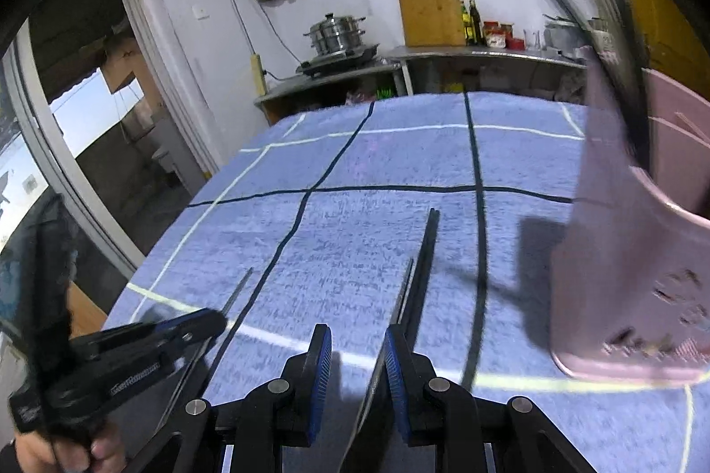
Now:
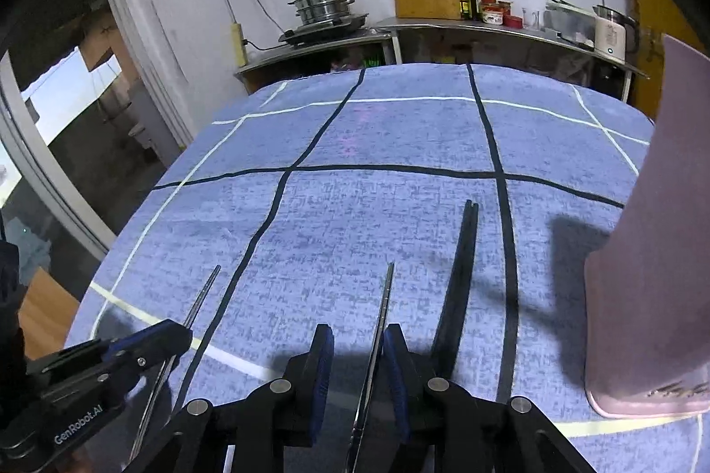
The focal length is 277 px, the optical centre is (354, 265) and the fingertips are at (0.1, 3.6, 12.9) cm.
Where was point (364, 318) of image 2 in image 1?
[365, 297]
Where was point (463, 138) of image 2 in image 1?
[452, 160]
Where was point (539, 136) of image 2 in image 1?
[522, 153]
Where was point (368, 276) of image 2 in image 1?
[370, 268]
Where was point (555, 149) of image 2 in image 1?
[535, 162]
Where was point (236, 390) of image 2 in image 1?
[263, 356]
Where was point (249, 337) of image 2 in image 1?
[276, 316]
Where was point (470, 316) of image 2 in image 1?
[447, 293]
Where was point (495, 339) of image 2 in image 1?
[468, 310]
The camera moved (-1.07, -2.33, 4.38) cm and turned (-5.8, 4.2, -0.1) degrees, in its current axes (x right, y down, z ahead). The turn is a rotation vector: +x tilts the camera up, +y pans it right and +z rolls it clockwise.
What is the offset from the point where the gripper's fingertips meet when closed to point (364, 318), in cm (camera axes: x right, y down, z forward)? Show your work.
Match in image 1: (365, 297)
Lens distortion: small
Corrected for the turn = (365, 297) rotated by (5.8, -4.2, 0.1) degrees = (345, 269)
Parallax in y = 269 − 318 = -49 px
Pixels from centre = 269 − 265 = 4 px
Depth = (focal length × move down − pixels from centre × move ahead) / parallax = (277 × (-2.33) − 4 × 4.38) / (-49) = (-645.41 − 17.52) / (-49) = -662.93 / (-49) = 13.5 cm
Right of the camera = (x − centre x) × depth / focal length = (364 − 354) × 13.5 / 277 = 0.5 cm
Down from the camera = (y − centre y) × depth / focal length = (318 − 265) × 13.5 / 277 = 2.6 cm
Offset = (right, down, depth) − fingertips = (0.5, 2.6, 13.5) − (0.1, 3.6, 12.9) = (0.4, -1.0, 0.6) cm
Between the fingers? maybe
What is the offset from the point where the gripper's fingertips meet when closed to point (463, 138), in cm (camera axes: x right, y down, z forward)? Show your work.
Match in image 1: (452, 160)
Lens distortion: too large to triangulate
Depth ≈ 20.1 cm
Right of the camera ≈ 9.1 cm
Down from the camera ≈ -10.7 cm
Offset = (right, down, depth) − fingertips = (9.1, -10.7, 20.1) − (0.1, 3.6, 12.9) = (9.0, -14.3, 7.2) cm
Between the fingers? no
